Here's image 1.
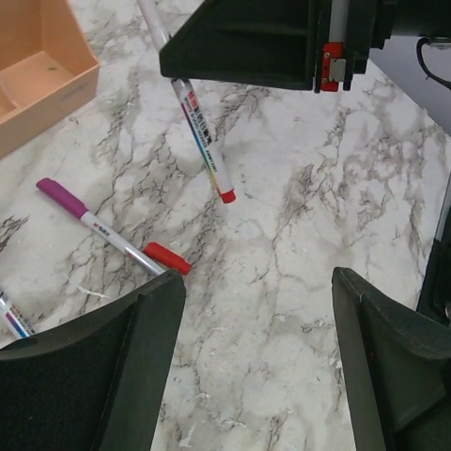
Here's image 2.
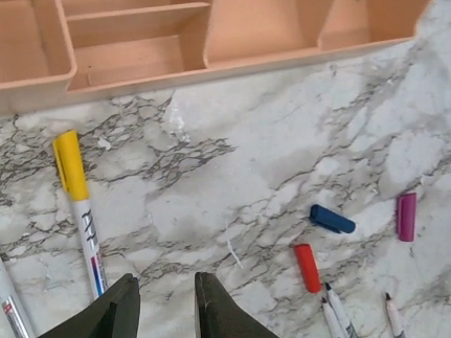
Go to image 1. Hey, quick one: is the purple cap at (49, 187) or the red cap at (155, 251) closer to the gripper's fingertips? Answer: the red cap
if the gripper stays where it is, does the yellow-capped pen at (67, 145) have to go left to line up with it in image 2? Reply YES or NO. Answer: NO
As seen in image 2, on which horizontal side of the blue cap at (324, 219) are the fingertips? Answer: left
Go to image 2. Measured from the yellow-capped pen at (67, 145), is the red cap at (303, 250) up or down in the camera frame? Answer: down
